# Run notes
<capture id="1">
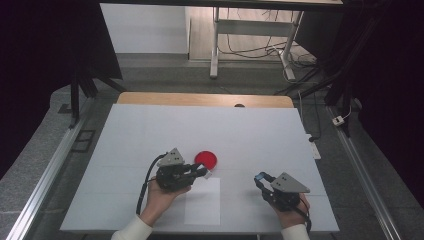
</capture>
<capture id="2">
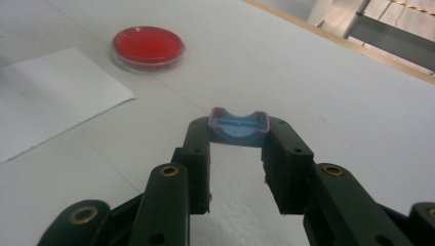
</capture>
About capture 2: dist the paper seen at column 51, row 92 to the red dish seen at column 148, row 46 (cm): 10
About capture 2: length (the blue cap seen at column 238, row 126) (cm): 2
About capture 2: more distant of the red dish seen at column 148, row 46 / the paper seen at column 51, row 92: red dish
